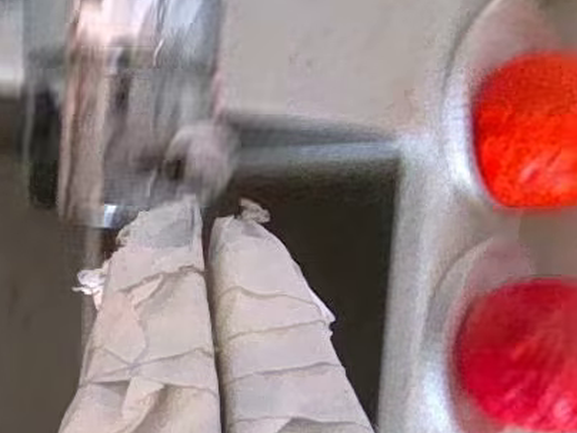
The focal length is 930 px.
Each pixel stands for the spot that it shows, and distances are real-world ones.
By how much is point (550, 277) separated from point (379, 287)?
0.083m

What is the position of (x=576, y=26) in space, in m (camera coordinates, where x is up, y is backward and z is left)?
(0.092, -0.496, -0.137)

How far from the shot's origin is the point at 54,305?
0.528m

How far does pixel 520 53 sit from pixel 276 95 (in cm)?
16.9

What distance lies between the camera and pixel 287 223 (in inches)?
19.06

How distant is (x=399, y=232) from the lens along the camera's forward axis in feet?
1.507

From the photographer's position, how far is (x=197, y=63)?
0.208 m

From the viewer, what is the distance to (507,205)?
469 millimetres

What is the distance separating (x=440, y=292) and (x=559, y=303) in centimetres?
5.3

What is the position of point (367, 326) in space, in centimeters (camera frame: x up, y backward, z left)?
(-5.4, -46.6, -3.6)

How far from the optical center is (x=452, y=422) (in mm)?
482

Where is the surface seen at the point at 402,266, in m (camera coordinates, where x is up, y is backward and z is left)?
(-0.025, -0.459, -0.051)

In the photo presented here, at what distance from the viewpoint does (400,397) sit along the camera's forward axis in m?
0.459

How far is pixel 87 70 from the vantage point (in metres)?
0.199

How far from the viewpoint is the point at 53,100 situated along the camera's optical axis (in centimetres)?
20.3
